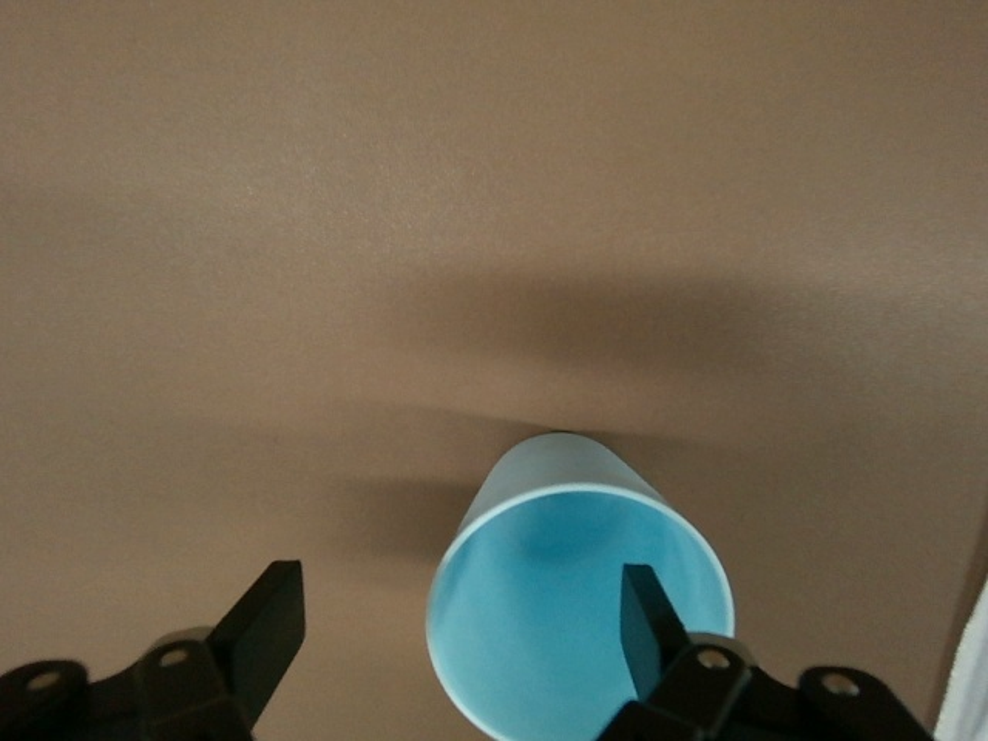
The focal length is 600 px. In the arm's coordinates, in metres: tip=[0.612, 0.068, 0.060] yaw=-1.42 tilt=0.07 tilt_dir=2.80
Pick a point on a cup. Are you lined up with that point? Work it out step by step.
Cup: at (522, 624)
Going straight down, the gripper lands at: (461, 603)
Error right in the image ≈ 0.017 m
Error up in the image ≈ -0.022 m
Image right, in the arm's axes = (cos(yaw), sin(yaw)) = (cos(-1.42), sin(-1.42)) = (0.150, -0.989)
Image up, in the arm's axes = (-sin(yaw), cos(yaw)) = (0.989, 0.150)
Move = error right × image right + error up × image up = 0.017 × (0.150, -0.989) + (-0.022) × (0.989, 0.150) = (-0.019, -0.020) m
Target = tip + move = (0.612, 0.068) + (-0.019, -0.020) = (0.593, 0.048) m
Distance to move = √((-0.019)² + (-0.020)²) = 0.028 m
Lined up (within 0.02 m)? 0.028 ≥ 0.02, so no
